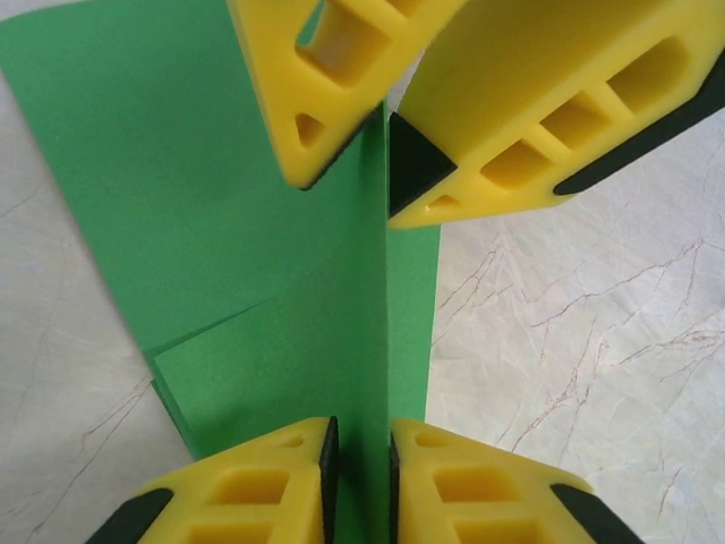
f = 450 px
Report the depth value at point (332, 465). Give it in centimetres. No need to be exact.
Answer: 8 cm
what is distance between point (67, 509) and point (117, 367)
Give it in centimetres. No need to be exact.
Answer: 3 cm
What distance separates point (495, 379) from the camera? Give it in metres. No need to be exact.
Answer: 0.13 m
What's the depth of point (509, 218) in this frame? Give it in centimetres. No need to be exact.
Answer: 16 cm
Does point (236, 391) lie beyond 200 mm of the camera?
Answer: no
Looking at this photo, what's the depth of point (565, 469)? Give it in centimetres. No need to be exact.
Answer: 12 cm
